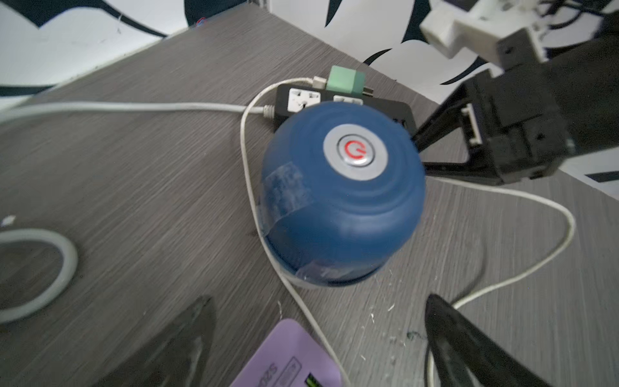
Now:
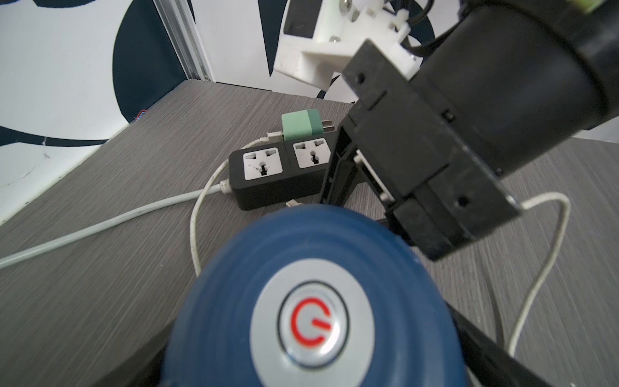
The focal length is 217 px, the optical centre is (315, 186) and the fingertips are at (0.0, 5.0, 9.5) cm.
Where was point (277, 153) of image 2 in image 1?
[319, 98]
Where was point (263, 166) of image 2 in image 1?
[305, 105]
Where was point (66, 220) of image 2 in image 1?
[133, 92]
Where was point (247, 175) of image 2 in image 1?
[290, 107]
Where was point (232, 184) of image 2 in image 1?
[277, 110]
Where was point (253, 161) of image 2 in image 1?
[298, 97]
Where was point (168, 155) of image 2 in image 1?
[221, 68]
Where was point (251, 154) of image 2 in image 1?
[297, 91]
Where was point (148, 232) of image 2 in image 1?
[197, 125]
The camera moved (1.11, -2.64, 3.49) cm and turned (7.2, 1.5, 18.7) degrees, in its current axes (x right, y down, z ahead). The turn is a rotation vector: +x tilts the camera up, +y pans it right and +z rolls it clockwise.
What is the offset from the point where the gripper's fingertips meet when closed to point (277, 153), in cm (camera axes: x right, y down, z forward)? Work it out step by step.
In image 1: (319, 98)
Lens distortion: small, but non-square pixels can throw off triangulation
Estimated depth: about 21.3 cm
Right of the camera = (x - centre x) * depth / focal length = (277 - 315) * 21.3 / 217 = -3.7 cm
Down from the camera = (y - centre y) * depth / focal length = (153 - 186) * 21.3 / 217 = -3.2 cm
Offset = (right, down, depth) - fingertips = (-3.7, -3.2, 21.3) - (0.0, 5.0, 9.5) = (-3.7, -8.2, 11.8) cm
Would the fingertips close on that exact spot? no
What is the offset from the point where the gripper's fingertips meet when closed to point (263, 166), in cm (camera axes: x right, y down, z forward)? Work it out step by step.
In image 1: (305, 105)
Lens distortion: small, but non-square pixels can throw off triangulation
Estimated depth: about 20.2 cm
Right of the camera: about -4.8 cm
Down from the camera: about -1.7 cm
Offset = (right, down, depth) - fingertips = (-4.8, -1.7, 20.2) - (0.0, 5.0, 9.5) = (-4.8, -6.7, 10.7) cm
Would the fingertips close on that exact spot? no
